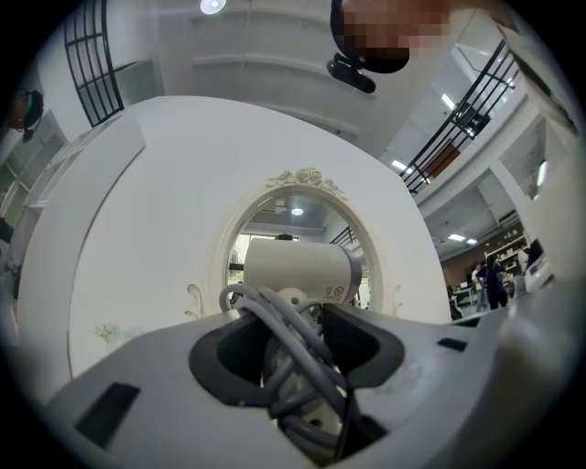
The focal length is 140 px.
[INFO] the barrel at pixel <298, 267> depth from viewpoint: 12.5 centimeters
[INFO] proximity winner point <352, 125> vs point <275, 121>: point <275, 121>
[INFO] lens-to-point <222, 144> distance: 58.1 centimeters
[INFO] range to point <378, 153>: 361.1 centimeters
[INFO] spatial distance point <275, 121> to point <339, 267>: 113.6 centimeters
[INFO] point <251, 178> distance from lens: 49.8 centimeters
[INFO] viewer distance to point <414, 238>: 58.1 centimeters
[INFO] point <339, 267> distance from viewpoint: 13.2 centimeters
